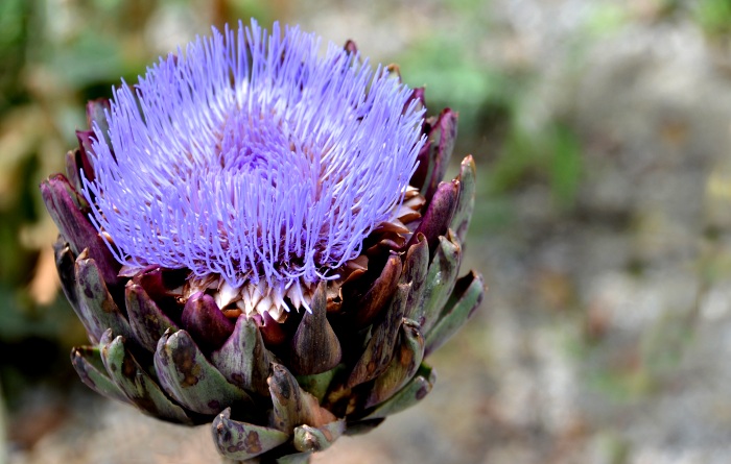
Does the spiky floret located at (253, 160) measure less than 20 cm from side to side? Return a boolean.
true

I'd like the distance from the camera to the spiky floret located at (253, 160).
Estimated at 36.3 cm.

